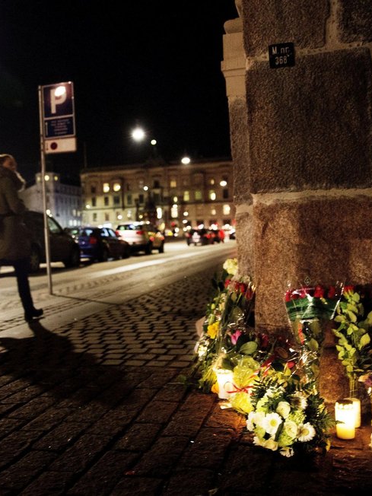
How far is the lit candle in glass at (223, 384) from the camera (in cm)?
313.5
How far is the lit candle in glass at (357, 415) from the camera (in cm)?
260.2
